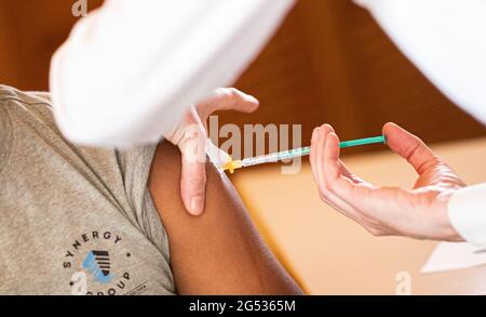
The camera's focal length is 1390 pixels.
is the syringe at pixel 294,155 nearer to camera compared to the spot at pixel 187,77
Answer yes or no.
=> No
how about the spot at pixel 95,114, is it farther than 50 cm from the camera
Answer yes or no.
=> Yes
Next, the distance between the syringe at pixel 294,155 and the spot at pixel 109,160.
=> 18.4 cm
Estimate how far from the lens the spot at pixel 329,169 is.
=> 107.5 cm
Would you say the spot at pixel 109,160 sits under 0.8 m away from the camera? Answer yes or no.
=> No
